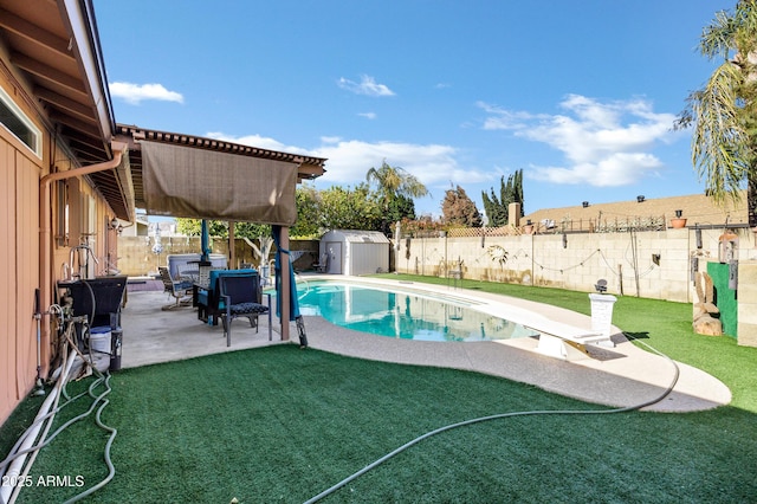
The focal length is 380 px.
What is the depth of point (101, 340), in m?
4.89
